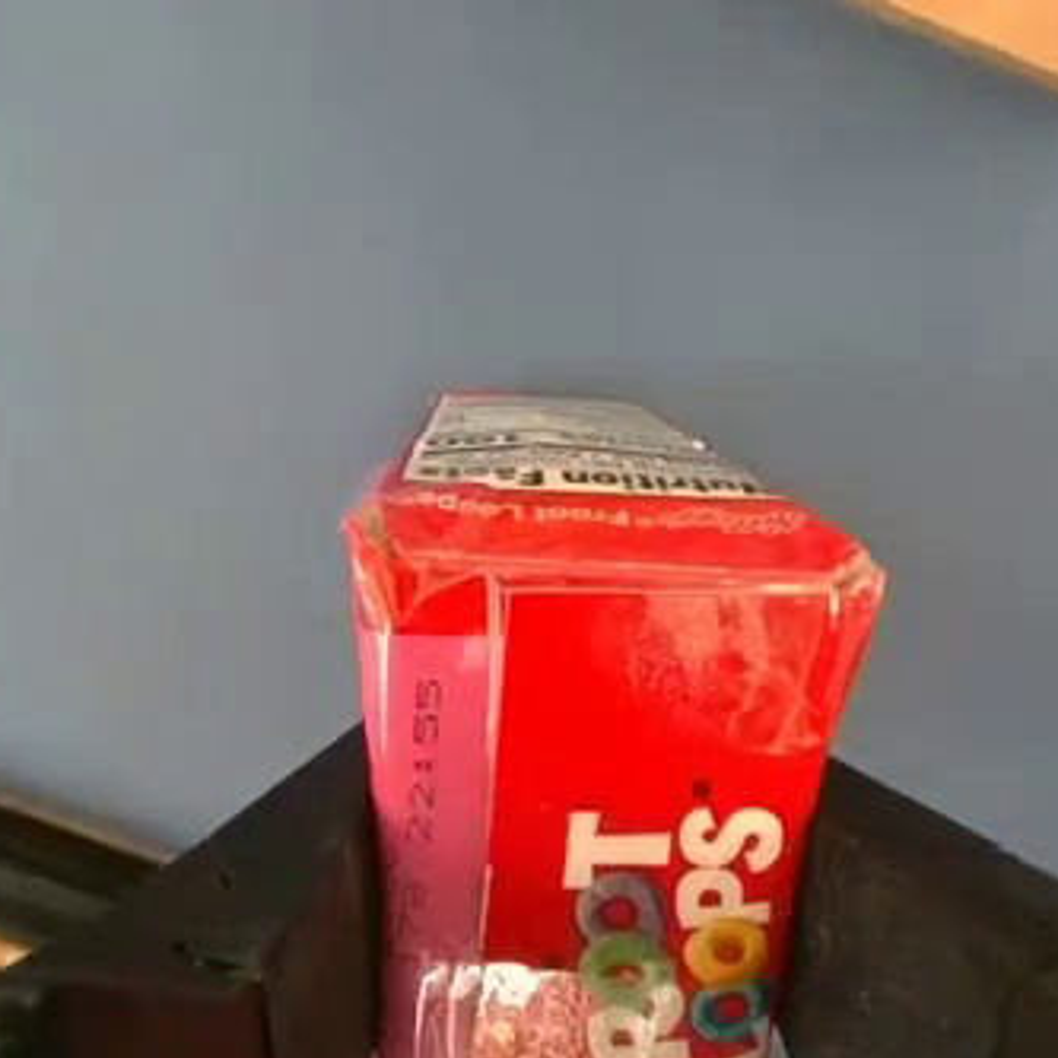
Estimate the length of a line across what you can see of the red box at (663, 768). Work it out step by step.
Real size ~ 3.4 cm
Opposite edges: (373, 768), (824, 768)
Apparent size = 824 - 373 = 451 px
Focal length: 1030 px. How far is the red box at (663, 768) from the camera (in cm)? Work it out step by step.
Depth = focal length * real size / apparent size = 1030 * 3.4 / 451 = 7.8 cm
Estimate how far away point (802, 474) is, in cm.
20.3
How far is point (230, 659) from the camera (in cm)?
21.9
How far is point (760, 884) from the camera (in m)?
0.079
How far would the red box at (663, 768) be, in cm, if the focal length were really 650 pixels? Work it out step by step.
Depth = focal length * real size / apparent size = 650 * 3.4 / 451 = 4.9 cm
